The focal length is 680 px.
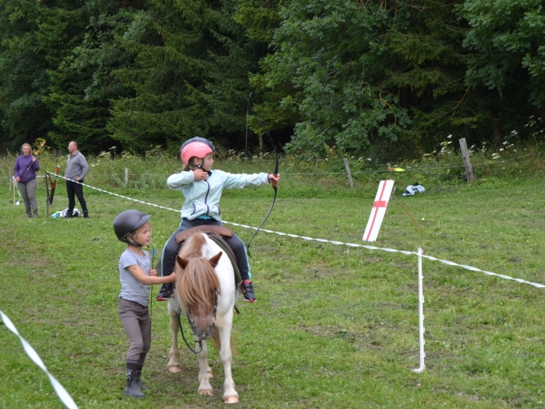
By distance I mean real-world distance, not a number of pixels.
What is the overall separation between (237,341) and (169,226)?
7.71 metres

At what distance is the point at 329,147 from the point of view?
77.4 feet

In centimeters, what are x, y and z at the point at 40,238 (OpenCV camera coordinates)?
(-474, 69, 1395)

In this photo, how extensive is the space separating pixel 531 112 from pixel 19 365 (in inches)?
870

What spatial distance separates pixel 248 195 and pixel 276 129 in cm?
1100

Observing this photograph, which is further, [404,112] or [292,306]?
[404,112]

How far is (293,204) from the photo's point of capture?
18573 millimetres

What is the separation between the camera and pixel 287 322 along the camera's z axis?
7.98 m

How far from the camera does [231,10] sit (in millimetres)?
31711

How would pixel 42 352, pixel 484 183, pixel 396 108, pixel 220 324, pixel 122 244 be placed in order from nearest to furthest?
pixel 220 324 < pixel 42 352 < pixel 122 244 < pixel 484 183 < pixel 396 108

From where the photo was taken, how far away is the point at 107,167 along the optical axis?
25.4 metres

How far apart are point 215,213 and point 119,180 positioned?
1835 cm

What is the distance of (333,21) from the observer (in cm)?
2178

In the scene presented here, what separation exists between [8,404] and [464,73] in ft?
70.8

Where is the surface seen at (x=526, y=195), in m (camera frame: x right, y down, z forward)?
(6.47, -0.22, 17.22)

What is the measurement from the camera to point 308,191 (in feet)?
69.9

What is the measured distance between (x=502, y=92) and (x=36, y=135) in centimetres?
3457

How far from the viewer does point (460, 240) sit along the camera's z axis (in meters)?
12.0

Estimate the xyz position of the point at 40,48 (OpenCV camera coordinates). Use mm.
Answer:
(-13890, -9318, 40849)

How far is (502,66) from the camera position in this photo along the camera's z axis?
21730mm

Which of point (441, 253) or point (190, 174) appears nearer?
point (190, 174)

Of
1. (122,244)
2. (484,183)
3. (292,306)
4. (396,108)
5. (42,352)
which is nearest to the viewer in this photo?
(42,352)

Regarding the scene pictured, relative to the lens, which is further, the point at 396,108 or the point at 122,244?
the point at 396,108
